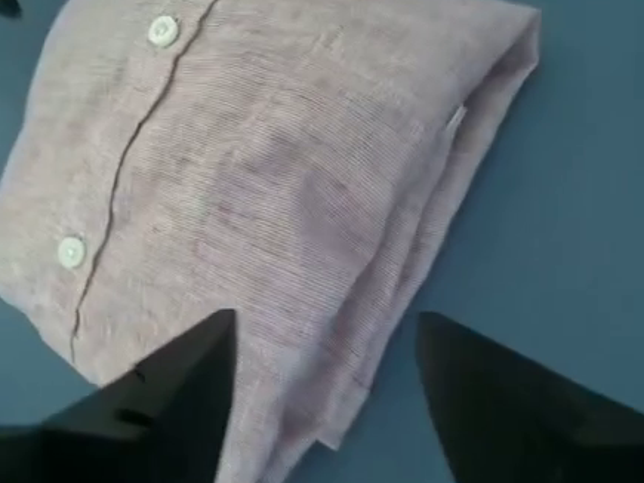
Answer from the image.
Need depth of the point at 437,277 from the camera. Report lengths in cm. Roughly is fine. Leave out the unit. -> 20
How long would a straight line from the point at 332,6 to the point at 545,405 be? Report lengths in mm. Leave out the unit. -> 157
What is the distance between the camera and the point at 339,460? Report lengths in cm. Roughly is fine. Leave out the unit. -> 20
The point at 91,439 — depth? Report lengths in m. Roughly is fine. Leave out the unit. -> 0.04
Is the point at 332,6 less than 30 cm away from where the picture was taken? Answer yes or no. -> Yes.
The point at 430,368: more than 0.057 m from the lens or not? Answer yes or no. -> Yes.
